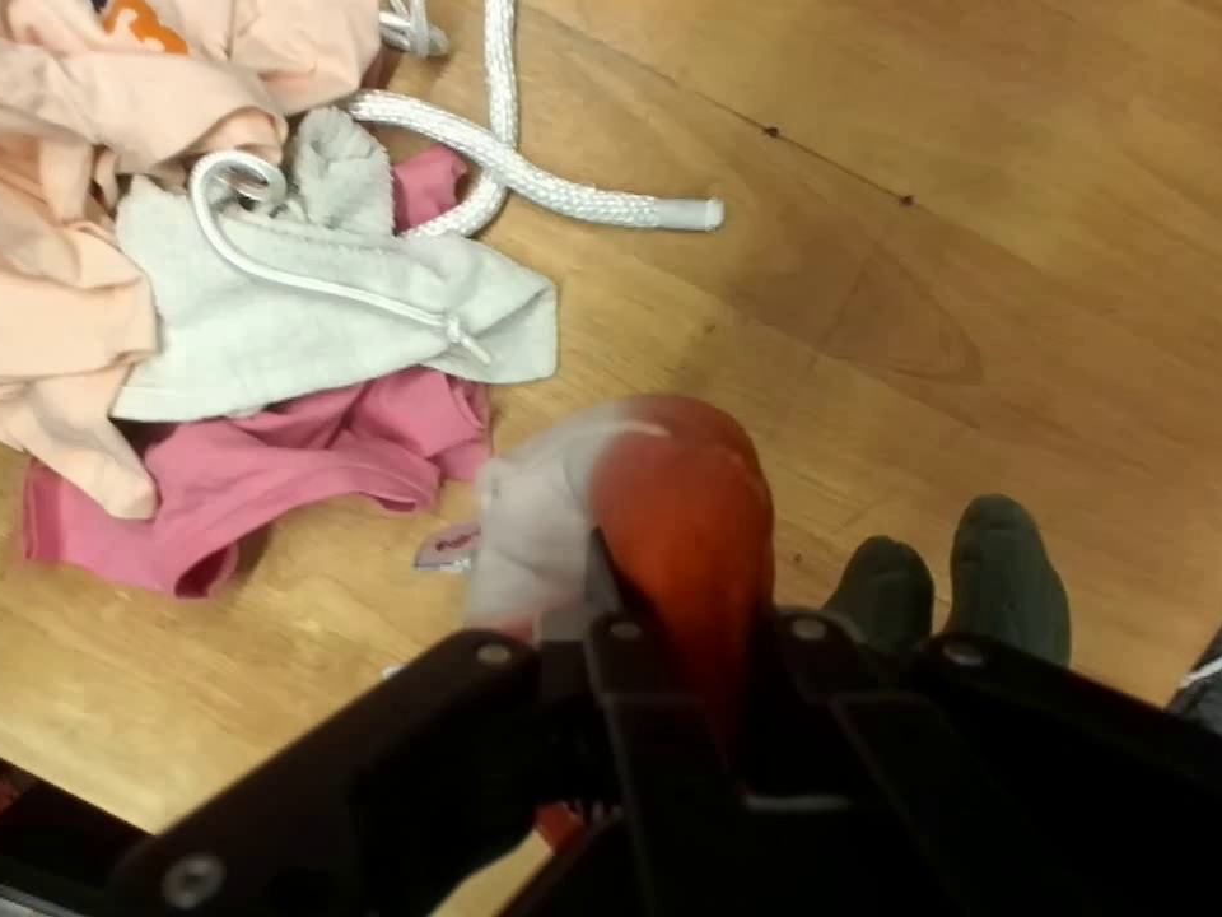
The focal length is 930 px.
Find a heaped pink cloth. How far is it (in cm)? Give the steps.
Position in the image: (369, 437)
Endpoints: (26, 550), (485, 439)
Span in the image = √((485 - 26)² + (550 - 439)²) = 472 px
Physical span ≈ 22.8 cm
Distance from the camera = focal length × physical span / span in the image = 930 × 22.8 / 472 = 44.9 cm
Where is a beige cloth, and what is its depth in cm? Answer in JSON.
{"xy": [1, 99], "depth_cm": 32.9}
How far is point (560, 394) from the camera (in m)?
0.445
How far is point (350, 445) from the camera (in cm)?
41.2
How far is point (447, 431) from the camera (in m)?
0.418
